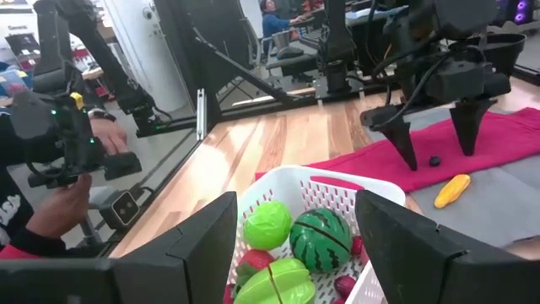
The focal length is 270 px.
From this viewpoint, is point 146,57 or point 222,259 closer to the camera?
point 222,259

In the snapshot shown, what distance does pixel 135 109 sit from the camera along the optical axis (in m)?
0.836

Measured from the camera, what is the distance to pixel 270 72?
108.8 cm

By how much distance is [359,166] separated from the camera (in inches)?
16.50

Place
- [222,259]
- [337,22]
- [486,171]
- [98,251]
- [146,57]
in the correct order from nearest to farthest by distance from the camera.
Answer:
[222,259], [486,171], [98,251], [337,22], [146,57]

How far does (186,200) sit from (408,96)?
0.380 metres

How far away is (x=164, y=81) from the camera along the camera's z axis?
3.755 meters

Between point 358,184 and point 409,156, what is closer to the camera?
point 358,184

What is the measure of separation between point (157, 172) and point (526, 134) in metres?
0.644

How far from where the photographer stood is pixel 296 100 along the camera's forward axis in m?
0.744

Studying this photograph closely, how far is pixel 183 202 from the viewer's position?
47.0 cm

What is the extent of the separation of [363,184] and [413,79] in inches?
7.11

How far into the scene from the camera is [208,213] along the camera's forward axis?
0.276 feet

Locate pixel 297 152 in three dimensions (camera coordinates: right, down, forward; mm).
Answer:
(50, -3, 528)

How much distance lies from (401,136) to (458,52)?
0.392ft

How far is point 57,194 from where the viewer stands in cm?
38.2

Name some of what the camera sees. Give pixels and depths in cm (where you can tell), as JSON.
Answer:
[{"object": "striped watermelon", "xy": [321, 236], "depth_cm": 25.4}, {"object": "green ball", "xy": [268, 227], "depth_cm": 26.4}, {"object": "person", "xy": [57, 217]}]

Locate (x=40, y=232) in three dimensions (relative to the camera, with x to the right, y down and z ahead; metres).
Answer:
(-0.320, 0.110, 0.378)
